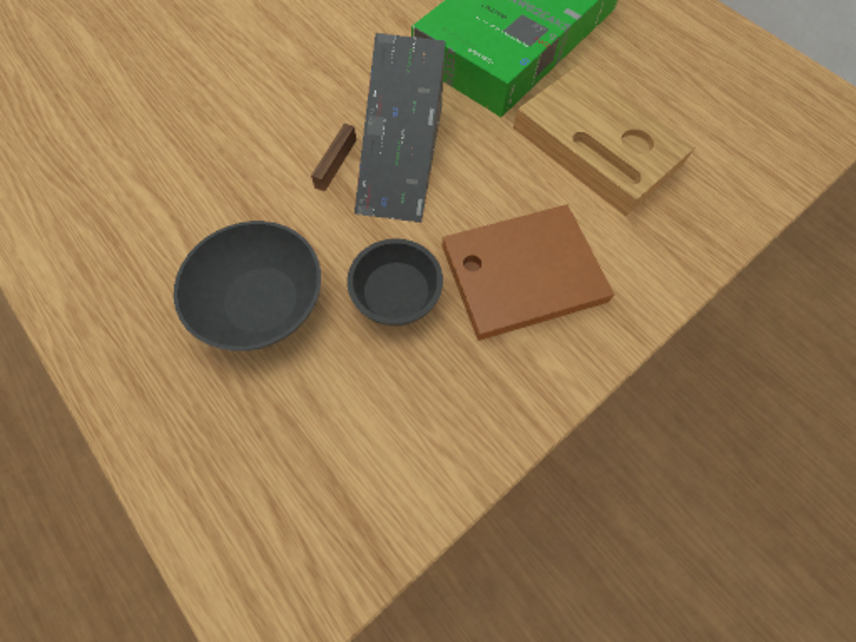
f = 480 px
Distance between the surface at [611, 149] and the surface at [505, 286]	170 mm
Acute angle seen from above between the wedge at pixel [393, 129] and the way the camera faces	6°
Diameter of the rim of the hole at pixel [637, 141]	29 mm
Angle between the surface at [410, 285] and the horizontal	0°
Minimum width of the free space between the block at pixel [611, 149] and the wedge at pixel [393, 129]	73 mm
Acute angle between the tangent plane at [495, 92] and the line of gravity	0°
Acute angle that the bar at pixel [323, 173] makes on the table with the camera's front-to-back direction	20°
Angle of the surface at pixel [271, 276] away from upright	88°
